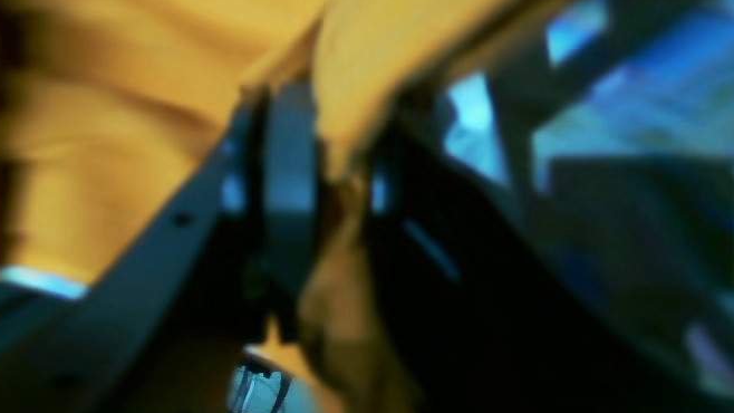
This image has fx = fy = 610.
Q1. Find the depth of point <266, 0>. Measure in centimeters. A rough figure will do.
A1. 15 centimeters

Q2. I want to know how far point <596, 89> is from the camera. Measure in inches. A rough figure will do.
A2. 6 inches

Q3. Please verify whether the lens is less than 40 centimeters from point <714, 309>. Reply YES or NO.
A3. YES

